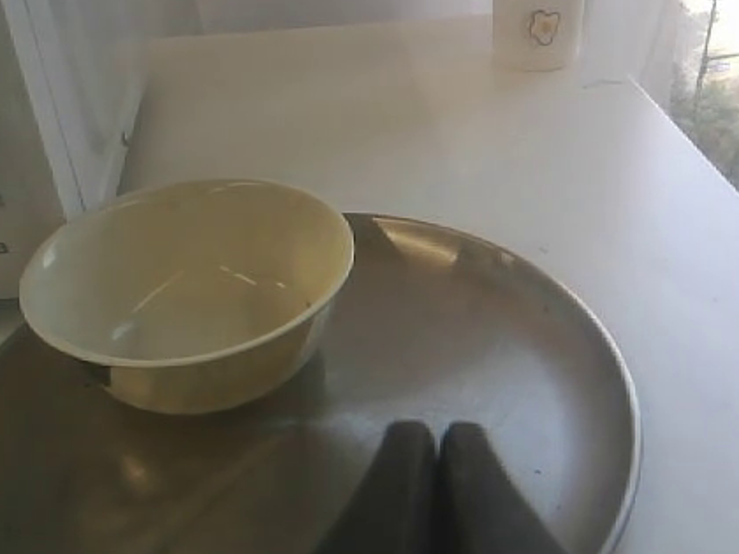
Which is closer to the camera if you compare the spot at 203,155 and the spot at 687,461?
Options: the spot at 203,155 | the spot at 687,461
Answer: the spot at 687,461
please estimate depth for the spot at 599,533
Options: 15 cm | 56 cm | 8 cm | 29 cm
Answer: 29 cm
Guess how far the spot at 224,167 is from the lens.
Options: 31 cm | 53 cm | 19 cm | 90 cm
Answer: 53 cm
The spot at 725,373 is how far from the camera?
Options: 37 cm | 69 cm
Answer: 37 cm
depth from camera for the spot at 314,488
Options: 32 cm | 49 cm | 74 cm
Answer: 32 cm
